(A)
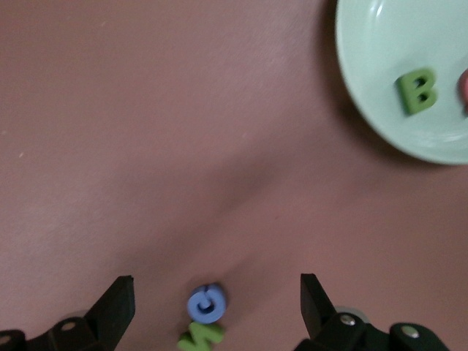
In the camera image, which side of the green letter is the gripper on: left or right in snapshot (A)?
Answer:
left
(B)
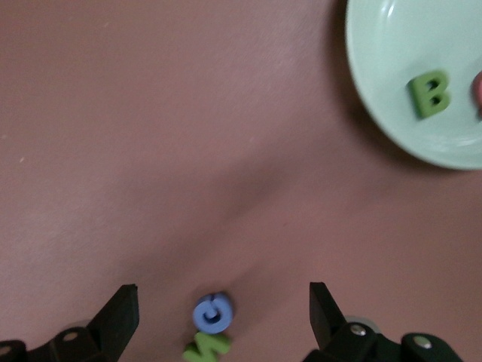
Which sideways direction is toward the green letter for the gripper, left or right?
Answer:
right
